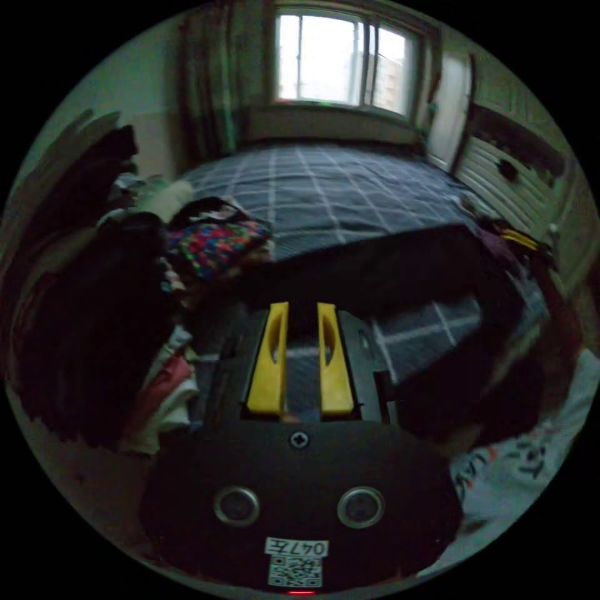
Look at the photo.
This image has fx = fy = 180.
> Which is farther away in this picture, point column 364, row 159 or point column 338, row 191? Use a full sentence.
Comparing how far point column 364, row 159 and point column 338, row 191 are from the camera, the farther is point column 364, row 159.
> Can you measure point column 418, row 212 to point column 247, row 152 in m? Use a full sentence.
As the crow flies, point column 418, row 212 to point column 247, row 152 is 1.520 meters.
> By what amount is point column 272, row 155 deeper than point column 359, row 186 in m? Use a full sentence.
Subtracting the depth of point column 359, row 186 from that of point column 272, row 155 gives 0.317 meters.
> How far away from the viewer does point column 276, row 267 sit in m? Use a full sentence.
The range from the camera to point column 276, row 267 is 0.431 meters.
